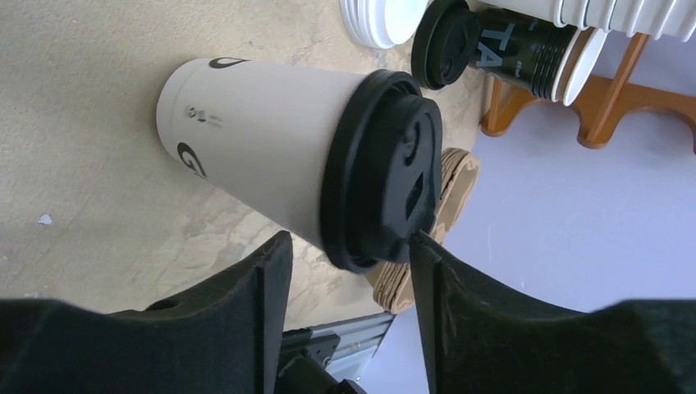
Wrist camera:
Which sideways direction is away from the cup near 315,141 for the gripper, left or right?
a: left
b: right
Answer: b
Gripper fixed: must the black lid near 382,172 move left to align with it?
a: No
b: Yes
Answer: b
